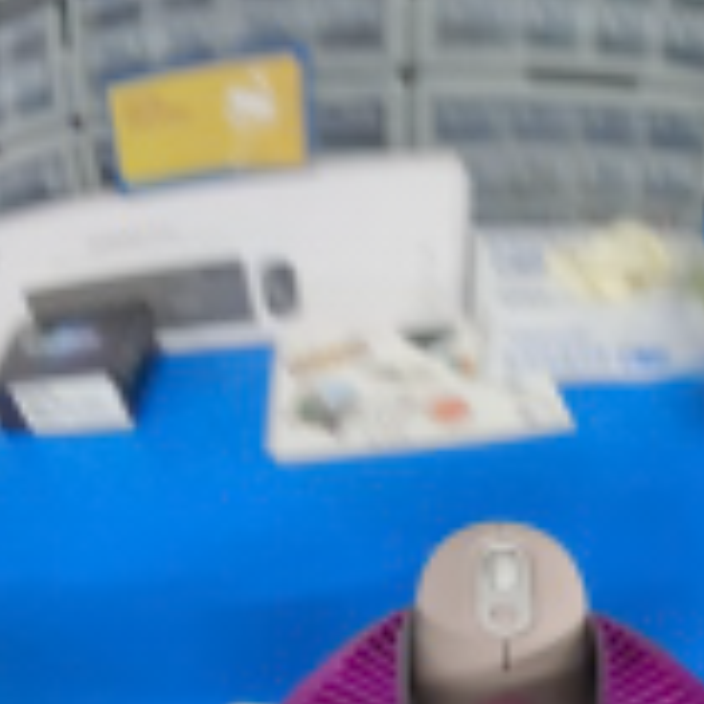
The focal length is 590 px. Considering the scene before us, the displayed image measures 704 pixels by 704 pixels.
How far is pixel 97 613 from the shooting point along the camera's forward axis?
30.8cm

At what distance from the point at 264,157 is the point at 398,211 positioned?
0.108m

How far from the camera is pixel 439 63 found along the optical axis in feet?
1.380

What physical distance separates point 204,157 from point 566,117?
293 millimetres

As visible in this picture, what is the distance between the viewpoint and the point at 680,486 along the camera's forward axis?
332mm

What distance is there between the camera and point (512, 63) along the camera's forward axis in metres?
0.419

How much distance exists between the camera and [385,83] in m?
0.432

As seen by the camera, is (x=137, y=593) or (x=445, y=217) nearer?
(x=137, y=593)

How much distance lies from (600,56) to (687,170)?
0.476 feet

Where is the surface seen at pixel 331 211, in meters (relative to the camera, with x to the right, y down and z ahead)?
(-0.018, -0.105, 0.431)

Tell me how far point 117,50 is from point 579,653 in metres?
0.510

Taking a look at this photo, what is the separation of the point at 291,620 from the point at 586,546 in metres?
0.175

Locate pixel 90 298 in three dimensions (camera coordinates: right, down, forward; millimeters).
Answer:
(-232, -49, 474)

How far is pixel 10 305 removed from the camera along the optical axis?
1.569ft

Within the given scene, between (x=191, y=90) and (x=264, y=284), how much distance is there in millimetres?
167

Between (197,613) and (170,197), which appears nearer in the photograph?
(197,613)

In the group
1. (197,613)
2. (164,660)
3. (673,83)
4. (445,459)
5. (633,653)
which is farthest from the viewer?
(673,83)

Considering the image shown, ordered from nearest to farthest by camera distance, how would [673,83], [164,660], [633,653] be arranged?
[633,653] → [164,660] → [673,83]

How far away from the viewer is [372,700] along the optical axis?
0.104m

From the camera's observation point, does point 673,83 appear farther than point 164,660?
Yes

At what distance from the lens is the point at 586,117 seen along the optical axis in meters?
0.443

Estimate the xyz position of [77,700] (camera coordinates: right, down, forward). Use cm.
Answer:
(-17.2, 18.7, 26.1)

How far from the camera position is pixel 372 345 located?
1.577 ft
